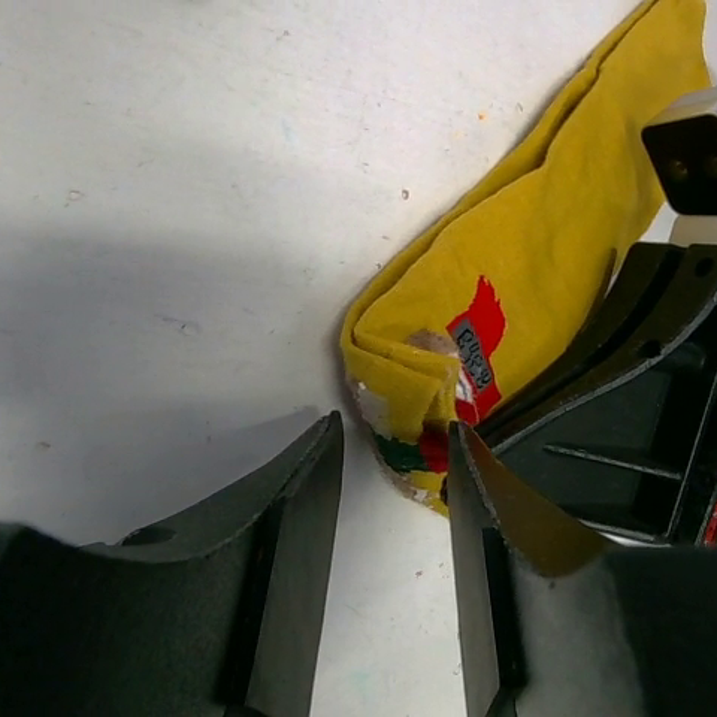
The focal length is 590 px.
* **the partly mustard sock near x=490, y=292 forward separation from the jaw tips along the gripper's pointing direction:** 6.1 centimeters
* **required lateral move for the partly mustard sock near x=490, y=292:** right
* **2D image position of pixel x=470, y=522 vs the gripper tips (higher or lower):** lower
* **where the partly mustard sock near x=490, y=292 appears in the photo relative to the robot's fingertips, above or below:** above
